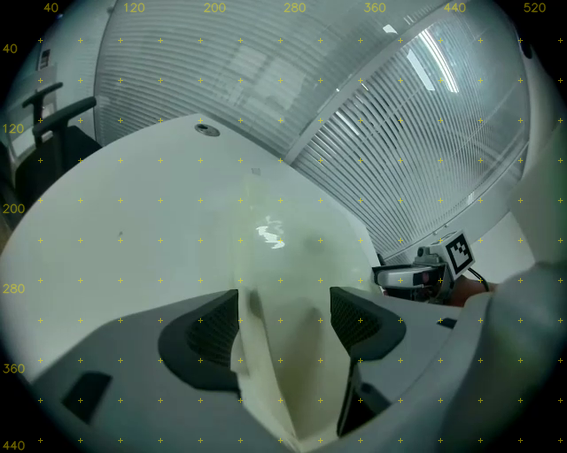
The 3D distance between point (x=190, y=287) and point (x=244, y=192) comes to 17.1 cm.
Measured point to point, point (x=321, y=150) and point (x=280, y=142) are 14.3 cm apart.
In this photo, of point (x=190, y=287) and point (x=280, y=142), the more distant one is point (x=280, y=142).
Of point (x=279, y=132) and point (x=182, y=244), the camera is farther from point (x=279, y=132).
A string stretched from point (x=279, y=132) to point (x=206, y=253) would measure 42.3 cm.
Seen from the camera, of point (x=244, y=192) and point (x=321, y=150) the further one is point (x=321, y=150).
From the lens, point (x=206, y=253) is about 13.6 cm away.
